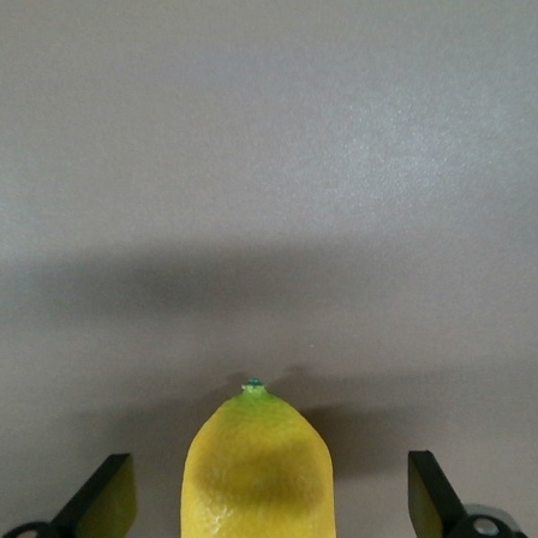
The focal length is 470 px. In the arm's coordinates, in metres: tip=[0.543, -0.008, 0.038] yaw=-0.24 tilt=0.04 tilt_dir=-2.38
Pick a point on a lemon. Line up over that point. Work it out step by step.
Lemon: pixel (256, 498)
Spot straight below the gripper: (272, 459)
Offset right in the image ≈ -0.004 m
Offset up in the image ≈ -0.007 m
Image right, in the arm's axes = (cos(yaw), sin(yaw)) = (cos(-0.24), sin(-0.24)) = (0.971, -0.238)
Image up, in the arm's axes = (-sin(yaw), cos(yaw)) = (0.238, 0.971)
Move = offset right × image right + offset up × image up = -0.004 × (0.971, -0.238) + (-0.007) × (0.238, 0.971) = (-0.006, -0.006) m
New position = tip + move = (0.543, -0.008) + (-0.006, -0.006) = (0.537, -0.014) m
Length of the move = √((-0.006)² + (-0.006)²) = 0.008 m
Lined up already (within 0.02 m)? 0.008 < 0.02, so yes
